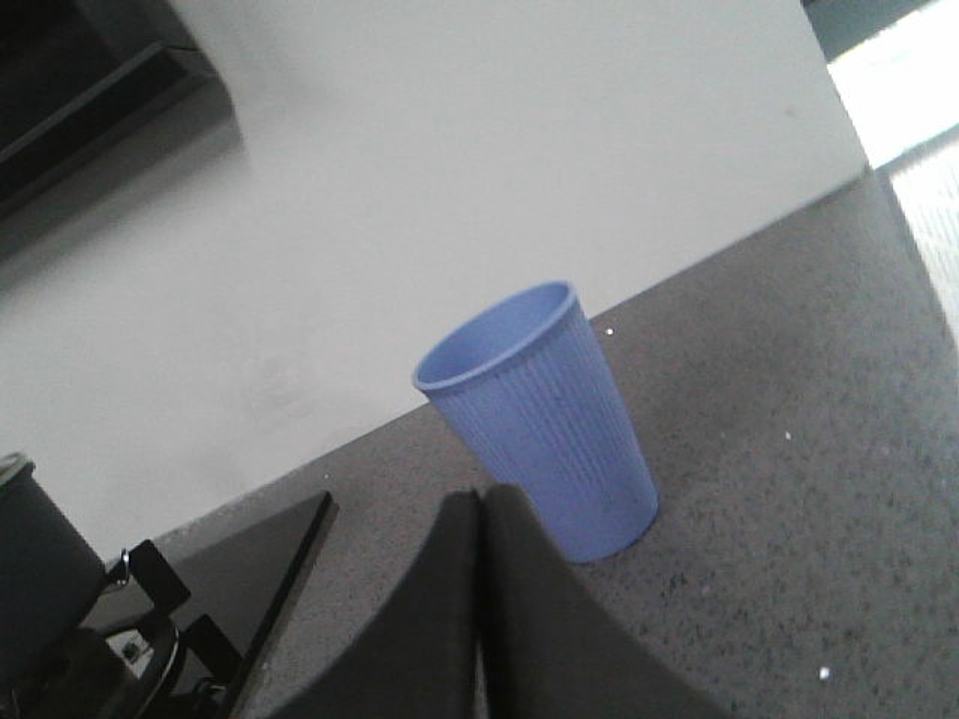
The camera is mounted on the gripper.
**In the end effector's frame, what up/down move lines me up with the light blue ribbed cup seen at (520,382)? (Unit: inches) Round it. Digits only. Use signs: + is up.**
-2

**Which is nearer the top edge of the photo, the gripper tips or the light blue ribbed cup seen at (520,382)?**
the light blue ribbed cup seen at (520,382)

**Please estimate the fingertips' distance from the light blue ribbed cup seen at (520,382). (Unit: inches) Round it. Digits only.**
7

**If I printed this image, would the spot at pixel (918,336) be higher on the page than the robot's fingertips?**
yes

